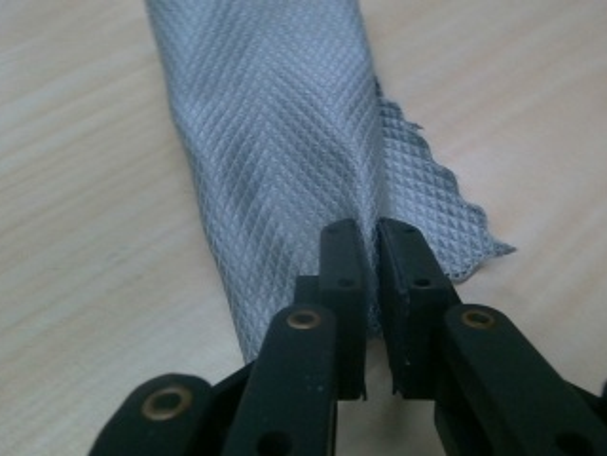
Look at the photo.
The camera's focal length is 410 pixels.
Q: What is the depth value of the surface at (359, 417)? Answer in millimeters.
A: approximately 103mm
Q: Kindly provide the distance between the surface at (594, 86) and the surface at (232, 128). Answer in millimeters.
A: approximately 121mm
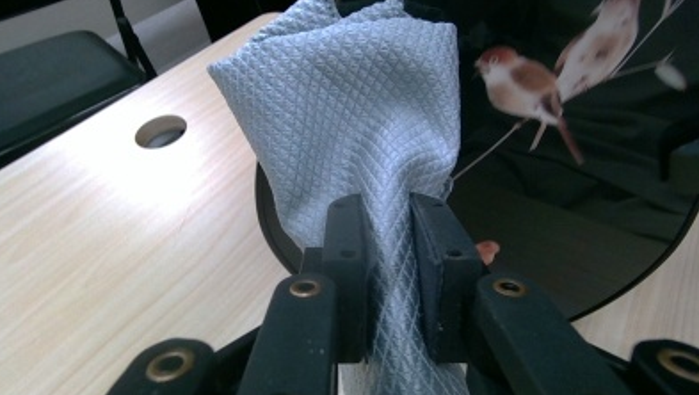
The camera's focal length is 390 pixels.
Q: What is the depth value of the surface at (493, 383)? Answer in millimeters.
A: approximately 64mm
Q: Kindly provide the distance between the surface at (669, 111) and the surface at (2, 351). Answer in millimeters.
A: approximately 371mm
